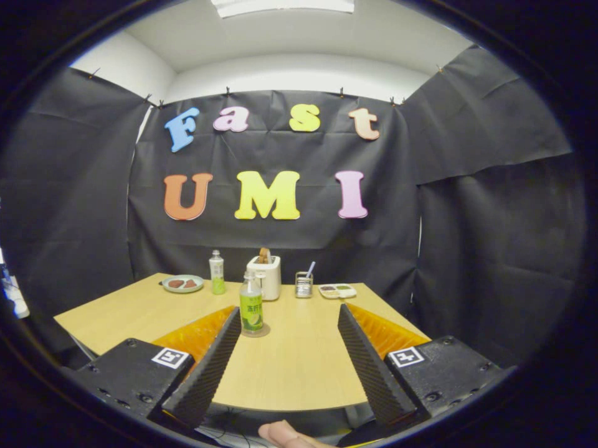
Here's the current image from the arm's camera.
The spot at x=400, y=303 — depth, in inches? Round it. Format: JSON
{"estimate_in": 40}
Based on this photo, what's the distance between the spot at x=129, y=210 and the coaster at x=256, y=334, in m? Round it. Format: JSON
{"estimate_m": 1.15}
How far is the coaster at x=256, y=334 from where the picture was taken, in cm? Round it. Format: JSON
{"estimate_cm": 47}
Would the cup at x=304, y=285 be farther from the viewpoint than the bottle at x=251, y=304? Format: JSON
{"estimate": true}
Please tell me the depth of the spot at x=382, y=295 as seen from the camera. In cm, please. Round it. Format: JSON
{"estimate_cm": 101}
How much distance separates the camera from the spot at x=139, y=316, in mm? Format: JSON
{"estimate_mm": 410}
